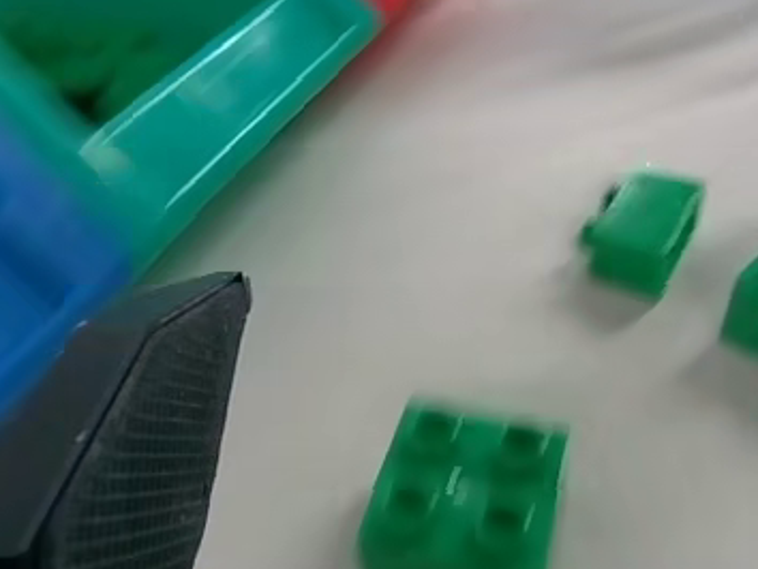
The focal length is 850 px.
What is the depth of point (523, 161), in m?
0.25
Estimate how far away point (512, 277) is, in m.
0.22
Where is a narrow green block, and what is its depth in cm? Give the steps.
Position in the image: (639, 234)
Endpoints: (599, 207), (683, 246)
Apparent span = √((683 - 599)² + (246 - 207)²) = 93 px
Physical span ≈ 2.3 cm
Depth = focal length × physical span / apparent span = 850 × 2.3 / 93 = 21.0 cm
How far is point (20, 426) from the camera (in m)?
0.07
